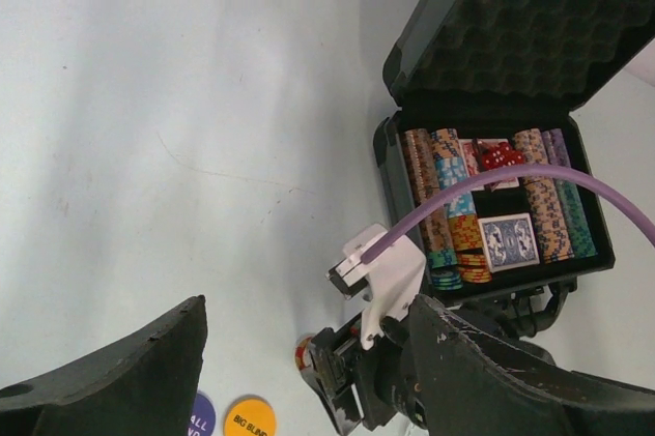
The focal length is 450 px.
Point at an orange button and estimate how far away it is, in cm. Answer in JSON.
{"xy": [251, 424], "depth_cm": 39.5}
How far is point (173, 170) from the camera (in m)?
0.411
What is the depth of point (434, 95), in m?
0.487
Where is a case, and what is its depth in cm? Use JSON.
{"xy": [499, 62], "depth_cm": 48.3}
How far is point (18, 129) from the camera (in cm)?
36.3
